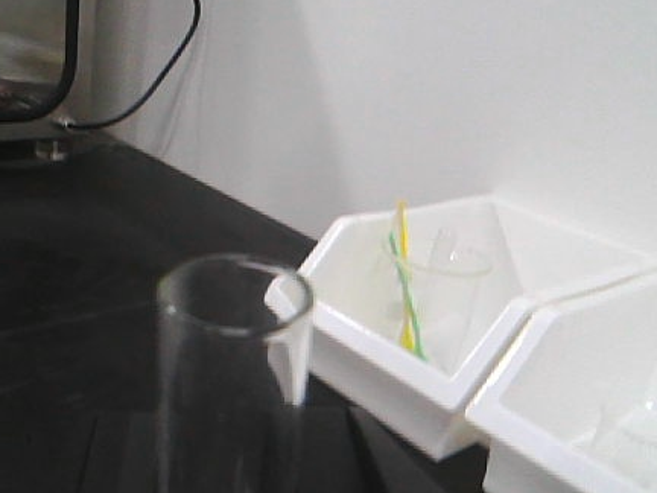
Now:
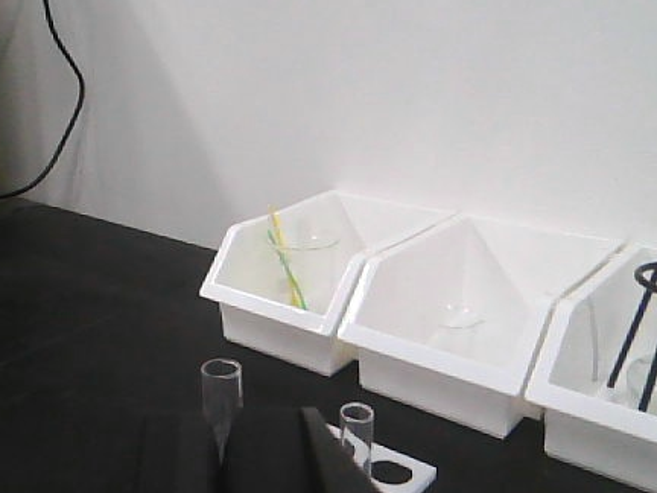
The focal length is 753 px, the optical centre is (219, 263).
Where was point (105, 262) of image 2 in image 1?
[179, 228]
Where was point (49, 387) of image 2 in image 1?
[58, 380]
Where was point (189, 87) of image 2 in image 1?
[326, 31]
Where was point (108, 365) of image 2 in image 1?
[142, 367]
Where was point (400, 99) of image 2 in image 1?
[619, 88]
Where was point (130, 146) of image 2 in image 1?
[239, 95]
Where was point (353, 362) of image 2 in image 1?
[479, 450]
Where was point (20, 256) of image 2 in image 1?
[84, 200]
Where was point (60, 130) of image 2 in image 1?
[164, 62]
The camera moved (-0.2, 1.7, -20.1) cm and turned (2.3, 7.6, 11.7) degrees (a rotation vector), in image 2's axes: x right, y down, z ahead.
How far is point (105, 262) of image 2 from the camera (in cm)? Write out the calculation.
In image 1: (179, 228)
Lens distortion: small
Without the rotation = (179, 228) rotated by (-2.3, -7.6, -11.7) degrees = (75, 277)
Parallax in x = 75 - 105 = -30 px
Pixels from centre = 75 - 219 = -144 px
Depth = (focal length * move right - pixels from centre * move ahead) / parallax = (753 * (-0.2) - (-144) * (-20.1)) / (-30) = (-150.6 - 2894.4) / (-30) = -3045 / (-30) = 101.5 cm
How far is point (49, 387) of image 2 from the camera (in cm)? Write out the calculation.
In image 1: (58, 380)
Lens distortion: small
Without the rotation = (58, 380) rotated by (-2.3, -7.6, -11.7) degrees = (-19, 458)
Parallax in y = 458 - 387 = 71 px
Pixels from centre = 458 - 263 = 195 px
Depth = (focal length * move down - pixels from centre * move ahead) / parallax = (753 * 1.7 - 195 * (-20.1)) / 71 = (1280.1 - (-3919.5)) / 71 = 5199.6 / 71 = 73.2 cm
